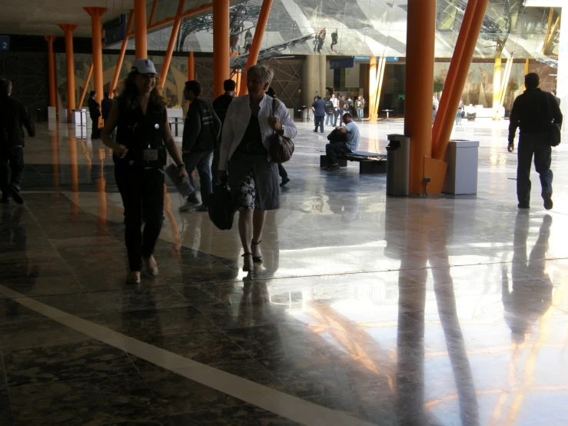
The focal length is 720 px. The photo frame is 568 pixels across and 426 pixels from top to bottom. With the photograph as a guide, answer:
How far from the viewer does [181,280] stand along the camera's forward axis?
226 inches

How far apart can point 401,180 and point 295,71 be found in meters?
40.2

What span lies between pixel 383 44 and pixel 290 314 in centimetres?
3601

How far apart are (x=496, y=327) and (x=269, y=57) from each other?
3411 cm

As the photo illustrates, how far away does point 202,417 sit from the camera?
3.25 meters

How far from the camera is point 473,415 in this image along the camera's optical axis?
3301 millimetres

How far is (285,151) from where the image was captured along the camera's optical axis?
575 cm

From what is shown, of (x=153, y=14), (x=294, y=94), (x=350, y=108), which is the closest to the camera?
(x=153, y=14)

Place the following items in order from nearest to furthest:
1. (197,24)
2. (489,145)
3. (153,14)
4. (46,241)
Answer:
(46,241) < (489,145) < (153,14) < (197,24)

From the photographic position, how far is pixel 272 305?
5055mm

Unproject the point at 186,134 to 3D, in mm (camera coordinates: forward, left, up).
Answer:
(9102, 1225, 979)

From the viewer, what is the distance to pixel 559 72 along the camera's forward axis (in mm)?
30656

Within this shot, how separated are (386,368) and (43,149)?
1764 centimetres

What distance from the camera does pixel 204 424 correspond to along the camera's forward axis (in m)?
3.18

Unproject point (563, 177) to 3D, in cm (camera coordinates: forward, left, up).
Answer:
(1371, -529, 68)

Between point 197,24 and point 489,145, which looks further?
point 197,24

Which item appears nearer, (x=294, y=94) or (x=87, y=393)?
(x=87, y=393)

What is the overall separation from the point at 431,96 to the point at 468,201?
65.2 inches

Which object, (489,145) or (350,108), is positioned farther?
(350,108)

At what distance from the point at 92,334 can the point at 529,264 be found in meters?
3.89

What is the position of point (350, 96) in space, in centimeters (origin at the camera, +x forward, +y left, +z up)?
(5372, -495, 863)

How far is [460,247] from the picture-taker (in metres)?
7.08

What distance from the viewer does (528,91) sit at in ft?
31.7
